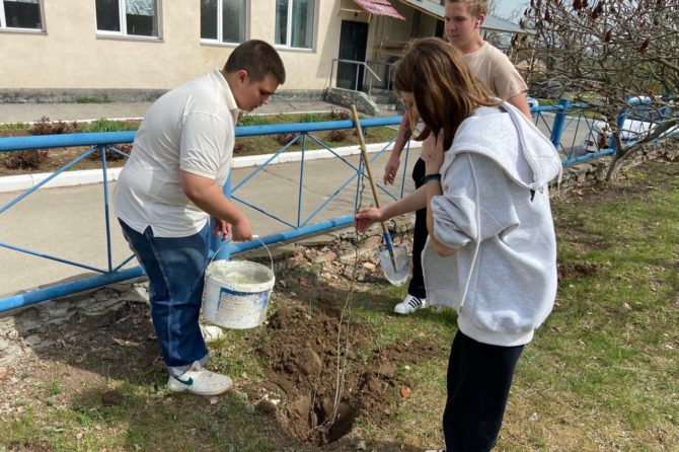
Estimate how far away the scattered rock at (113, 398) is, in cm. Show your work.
Endpoints: (101, 398), (123, 398)
Real size ≈ 9.7 cm
Size in pixels = 123 - 101 = 22 px
Focal length ≈ 520 px
Distance from the camera = focal length * real size / size in pixels = 520 * 9.7 / 22 = 229.3 cm
